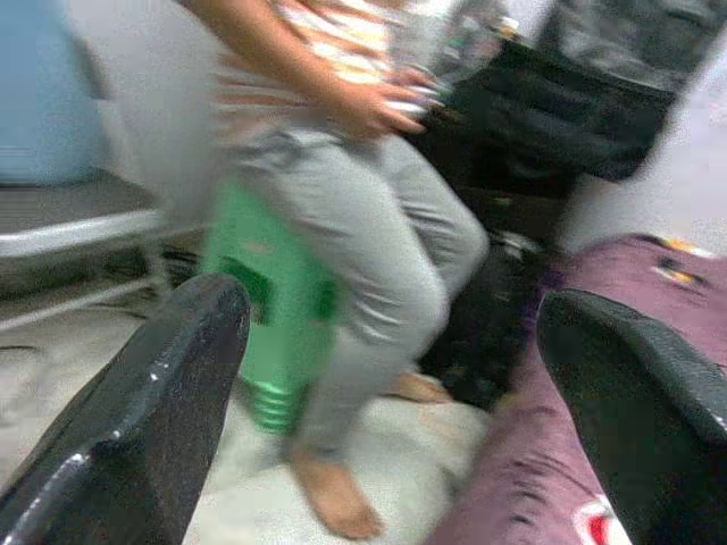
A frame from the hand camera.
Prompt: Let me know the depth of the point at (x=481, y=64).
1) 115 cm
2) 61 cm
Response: 1

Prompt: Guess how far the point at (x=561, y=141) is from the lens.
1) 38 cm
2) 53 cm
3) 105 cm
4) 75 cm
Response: 3

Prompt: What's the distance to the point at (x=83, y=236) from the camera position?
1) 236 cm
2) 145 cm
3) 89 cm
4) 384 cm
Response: 3

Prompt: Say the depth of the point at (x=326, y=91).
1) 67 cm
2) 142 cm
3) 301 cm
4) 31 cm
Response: 1

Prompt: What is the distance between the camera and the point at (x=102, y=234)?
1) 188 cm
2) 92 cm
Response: 2

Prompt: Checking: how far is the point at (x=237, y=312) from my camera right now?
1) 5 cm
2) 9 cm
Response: 2

